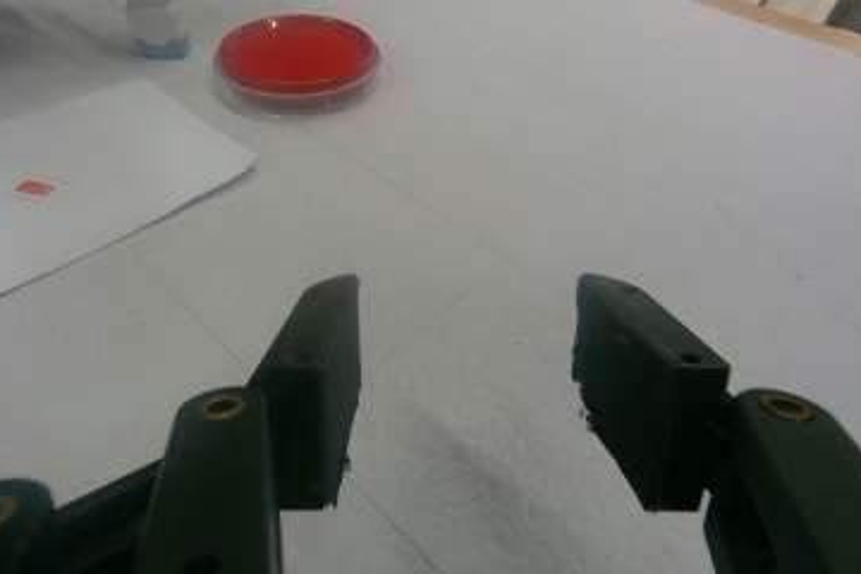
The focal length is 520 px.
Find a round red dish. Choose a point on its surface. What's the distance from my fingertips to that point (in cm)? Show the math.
Where the fingertips would meet: at (463, 316), depth ≈ 11.2 cm
Round red dish: at (295, 60), depth ≈ 24.9 cm
Forward = object depth - fingertip depth = 24.9 - 11.2 = 13.7 cm
Right of the fingertips ≈ -7.0 cm
Down from the fingertips ≈ -11.5 cm
Distance = √(forward² + right² + down²) = √(13.7² + (-7.0)² + (-11.5)²) = 19.2 cm
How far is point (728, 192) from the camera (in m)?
0.218
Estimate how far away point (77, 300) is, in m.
0.165
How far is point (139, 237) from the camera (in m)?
0.184
